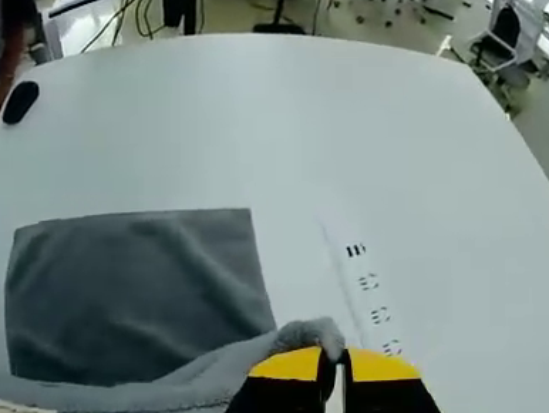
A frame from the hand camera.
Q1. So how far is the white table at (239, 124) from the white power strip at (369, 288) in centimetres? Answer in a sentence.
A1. From the white table at (239, 124) to the white power strip at (369, 288) it is 28.2 centimetres.

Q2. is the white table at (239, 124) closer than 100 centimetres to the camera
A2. yes

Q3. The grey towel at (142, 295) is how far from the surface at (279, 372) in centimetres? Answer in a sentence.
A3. The direct distance between the surface at (279, 372) and the grey towel at (142, 295) works out to 24.6 centimetres.

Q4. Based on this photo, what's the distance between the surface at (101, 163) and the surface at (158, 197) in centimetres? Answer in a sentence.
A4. The distance from the surface at (101, 163) to the surface at (158, 197) is 10.8 centimetres.

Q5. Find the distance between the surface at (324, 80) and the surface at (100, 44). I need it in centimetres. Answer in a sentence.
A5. Measured point to point, the surface at (324, 80) and the surface at (100, 44) are 200.1 centimetres apart.

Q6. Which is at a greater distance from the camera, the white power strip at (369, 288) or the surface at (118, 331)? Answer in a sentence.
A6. Between the white power strip at (369, 288) and the surface at (118, 331), the one lying at greater depth is the white power strip at (369, 288).

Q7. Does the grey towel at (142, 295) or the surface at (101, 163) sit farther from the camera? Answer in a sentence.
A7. Between the grey towel at (142, 295) and the surface at (101, 163), the more distant from the lens is the surface at (101, 163).

